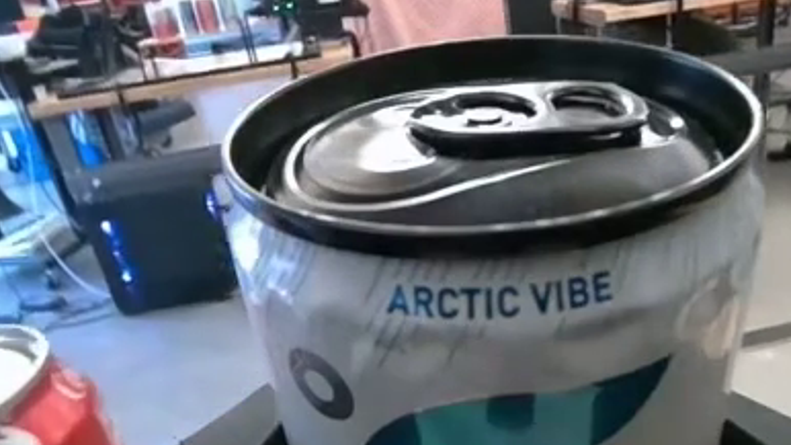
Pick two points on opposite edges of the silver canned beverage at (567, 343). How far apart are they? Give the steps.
Actual span ≈ 5.1 cm
Edges: (261, 343), (738, 343)
Span in pixels = 738 - 261 = 477 px
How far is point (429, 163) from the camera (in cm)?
7.4
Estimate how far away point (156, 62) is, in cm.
279.9
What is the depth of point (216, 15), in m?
2.754
